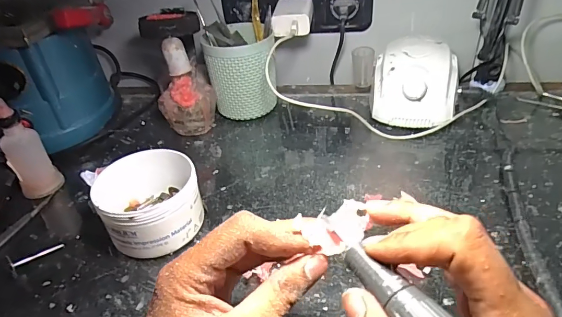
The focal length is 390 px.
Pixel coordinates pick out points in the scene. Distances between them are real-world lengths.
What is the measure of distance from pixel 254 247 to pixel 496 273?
11.1 centimetres

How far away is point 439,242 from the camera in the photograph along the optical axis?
6.40 inches

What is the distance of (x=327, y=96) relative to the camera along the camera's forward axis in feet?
1.928

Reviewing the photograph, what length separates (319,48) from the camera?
602 mm

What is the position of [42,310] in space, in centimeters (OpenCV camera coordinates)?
(-19.9, 12.6, 32.3)

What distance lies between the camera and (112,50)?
641 millimetres

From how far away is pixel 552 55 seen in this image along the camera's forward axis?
1.848 feet

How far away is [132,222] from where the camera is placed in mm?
325

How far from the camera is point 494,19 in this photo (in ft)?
1.622

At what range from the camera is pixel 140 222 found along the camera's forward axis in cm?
32.7

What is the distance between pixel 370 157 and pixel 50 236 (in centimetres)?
35.1

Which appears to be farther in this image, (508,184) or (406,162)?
(406,162)

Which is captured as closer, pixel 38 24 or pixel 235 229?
pixel 235 229

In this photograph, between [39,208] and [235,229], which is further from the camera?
[39,208]

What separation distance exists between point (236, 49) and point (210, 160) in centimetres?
14.2

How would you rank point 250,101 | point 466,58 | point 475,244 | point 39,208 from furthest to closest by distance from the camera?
point 466,58 → point 250,101 → point 39,208 → point 475,244

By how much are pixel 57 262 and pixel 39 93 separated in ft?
0.693

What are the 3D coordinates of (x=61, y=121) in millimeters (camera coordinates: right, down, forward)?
(-274, -47, 484)

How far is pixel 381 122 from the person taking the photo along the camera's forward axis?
50.0cm

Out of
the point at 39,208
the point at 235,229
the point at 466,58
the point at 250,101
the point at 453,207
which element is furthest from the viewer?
the point at 466,58

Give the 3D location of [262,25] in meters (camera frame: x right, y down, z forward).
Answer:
(-0.024, -0.177, 0.518)

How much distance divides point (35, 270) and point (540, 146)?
1.783 ft

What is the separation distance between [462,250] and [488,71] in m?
0.475
